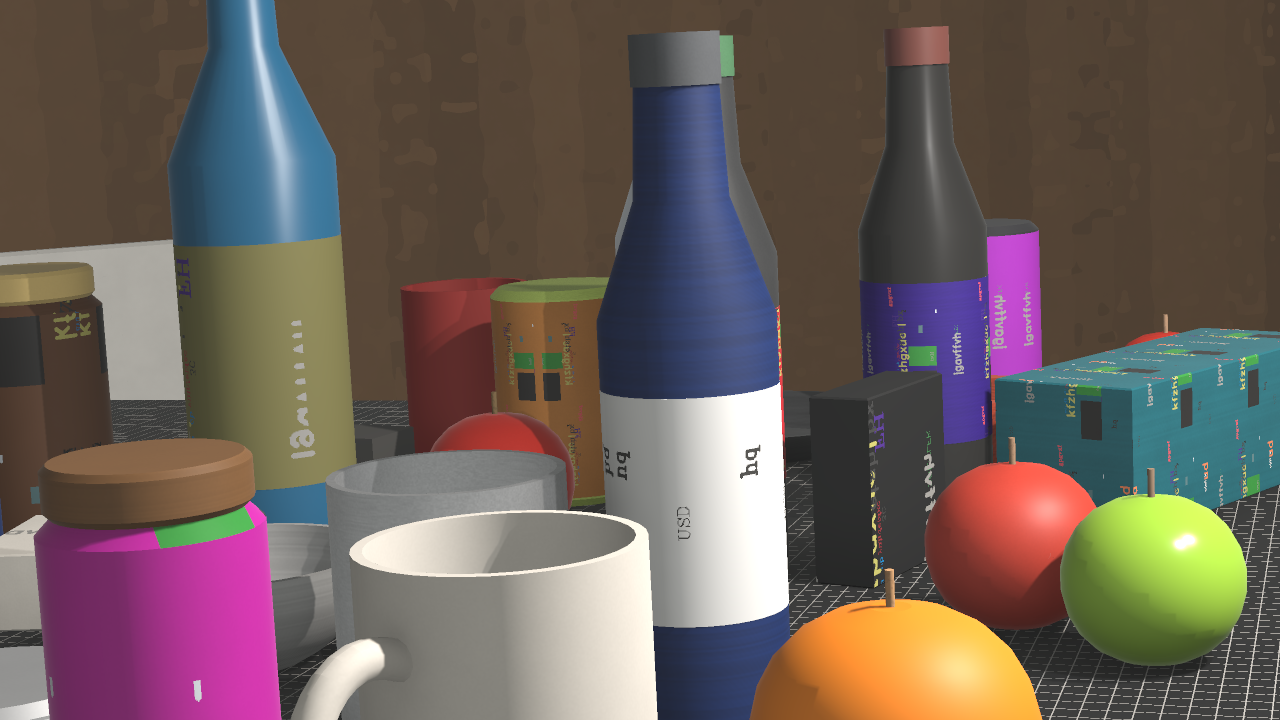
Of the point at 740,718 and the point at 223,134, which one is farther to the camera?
the point at 223,134

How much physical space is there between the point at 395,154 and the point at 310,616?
127.09 inches

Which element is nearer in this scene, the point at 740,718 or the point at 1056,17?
the point at 740,718

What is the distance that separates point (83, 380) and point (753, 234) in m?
0.356

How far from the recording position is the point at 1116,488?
98.0 cm

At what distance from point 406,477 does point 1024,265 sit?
538mm

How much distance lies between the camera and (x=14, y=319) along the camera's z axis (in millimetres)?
1047

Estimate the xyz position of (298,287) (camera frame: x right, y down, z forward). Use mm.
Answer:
(-152, -32, 977)

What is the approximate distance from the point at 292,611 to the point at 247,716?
0.198 metres

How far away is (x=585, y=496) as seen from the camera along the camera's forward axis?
1107mm

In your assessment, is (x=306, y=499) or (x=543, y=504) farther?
(x=306, y=499)

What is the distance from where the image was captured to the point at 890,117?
101.5 cm

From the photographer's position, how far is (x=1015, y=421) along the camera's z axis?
1.012 meters

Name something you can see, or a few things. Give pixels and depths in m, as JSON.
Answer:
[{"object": "bottle", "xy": [927, 250], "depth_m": 1.000}]

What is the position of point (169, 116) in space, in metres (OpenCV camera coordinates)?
(-0.821, -0.425, 3.822)

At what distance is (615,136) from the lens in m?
4.146

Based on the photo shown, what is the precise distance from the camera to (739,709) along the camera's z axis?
716mm

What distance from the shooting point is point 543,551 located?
0.568 meters
